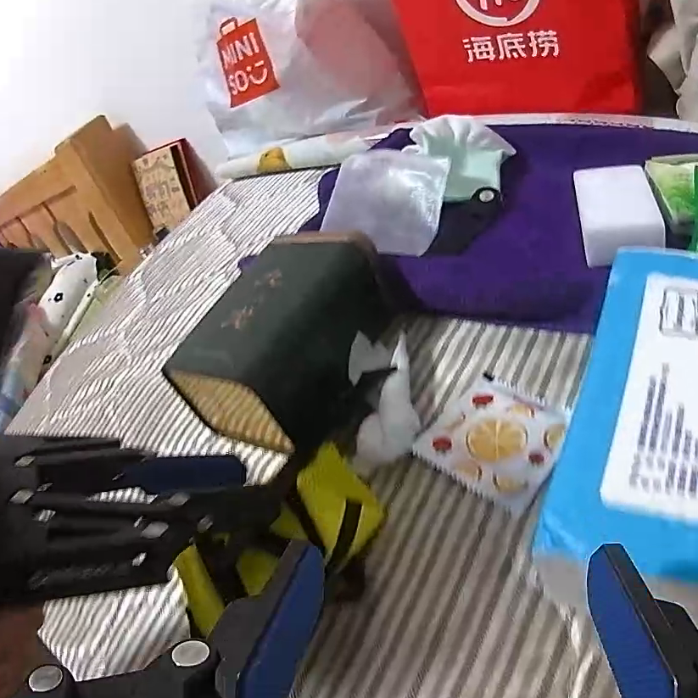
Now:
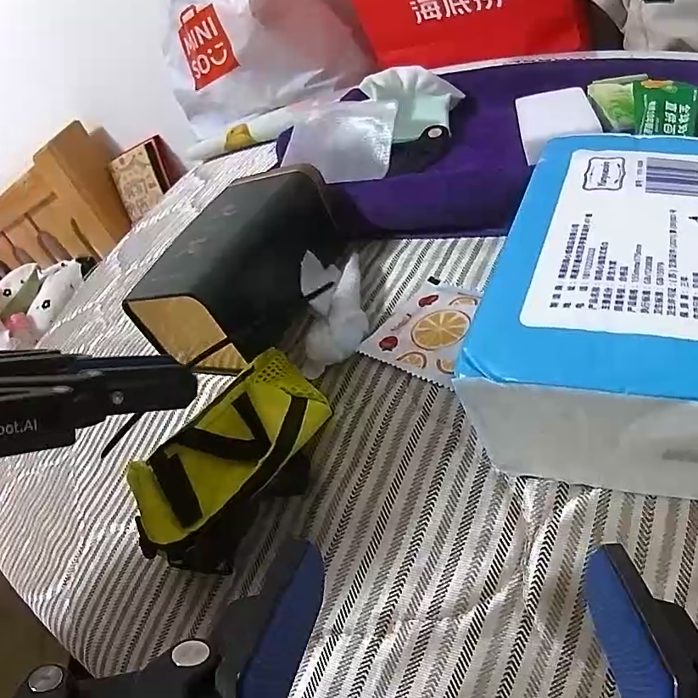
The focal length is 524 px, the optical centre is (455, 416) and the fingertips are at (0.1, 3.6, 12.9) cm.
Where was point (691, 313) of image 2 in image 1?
out of view
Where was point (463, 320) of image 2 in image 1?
[519, 434]
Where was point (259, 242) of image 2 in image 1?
[309, 324]
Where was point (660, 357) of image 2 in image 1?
out of view
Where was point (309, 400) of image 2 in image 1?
[363, 506]
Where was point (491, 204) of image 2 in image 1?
[548, 300]
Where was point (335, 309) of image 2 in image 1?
[384, 399]
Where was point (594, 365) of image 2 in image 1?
[666, 551]
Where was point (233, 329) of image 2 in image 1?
[283, 416]
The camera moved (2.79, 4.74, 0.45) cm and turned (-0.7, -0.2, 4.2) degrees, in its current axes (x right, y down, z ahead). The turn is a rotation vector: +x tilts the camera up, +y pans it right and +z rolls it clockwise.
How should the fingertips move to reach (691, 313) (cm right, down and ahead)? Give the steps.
In image 1: out of view, so can't triangulate
Depth by eye: about 13.7 cm
Right of the camera: about 6.8 cm
Down from the camera: about -3.0 cm
Offset = (right, down, depth) - fingertips = (6.8, -3.0, 13.7) - (0.1, 3.6, 12.9) = (6.7, -6.6, 0.8) cm
Is that point where the fingertips would close? no
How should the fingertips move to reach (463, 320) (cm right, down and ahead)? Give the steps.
In image 1: (519, 434)
Lens distortion: small
Without the rotation = (519, 434) rotated by (0.7, 0.2, -4.2) degrees = (522, 423)
Parallax in y = 423 - 320 = 103 px
Pixels from centre = 423 - 416 = 7 px
Depth = (focal length * move down - pixels from centre * move ahead) / parallax = (524 * 4.74 - 7 * 0.45) / 103 = (2483.76 - 3.15) / 103 = 2480.61 / 103 = 24.1 cm
Right of the camera = (x - centre x) * depth / focal length = (463 - 455) * 24.1 / 524 = 0.4 cm
Down from the camera = (y - centre y) * depth / focal length = (320 - 416) * 24.1 / 524 = -4.4 cm
Offset = (right, down, depth) - fingertips = (0.4, -4.4, 24.1) - (0.1, 3.6, 12.9) = (0.3, -8.0, 11.2) cm
Is that point where the fingertips would close? no
